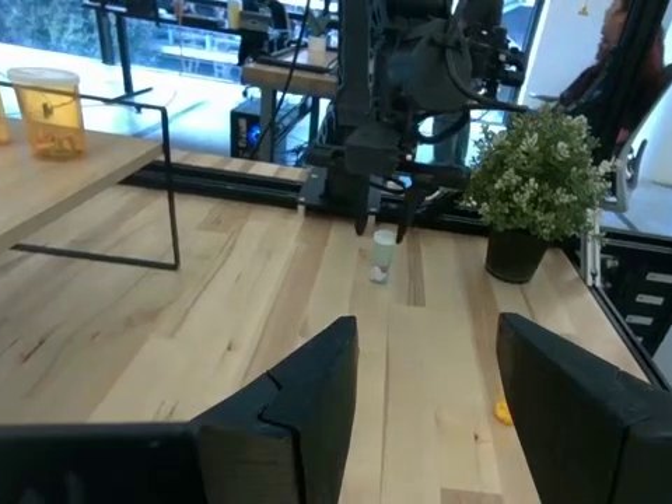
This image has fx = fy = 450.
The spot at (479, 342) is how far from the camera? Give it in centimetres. 46.9 centimetres.
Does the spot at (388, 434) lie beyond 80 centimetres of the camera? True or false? False.
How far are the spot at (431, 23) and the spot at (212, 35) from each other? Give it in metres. 3.898 metres.
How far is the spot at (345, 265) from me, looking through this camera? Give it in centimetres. 58.3 centimetres.
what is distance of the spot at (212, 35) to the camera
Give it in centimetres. 380.0 centimetres.
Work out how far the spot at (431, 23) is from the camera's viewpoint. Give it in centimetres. 39.0 centimetres.
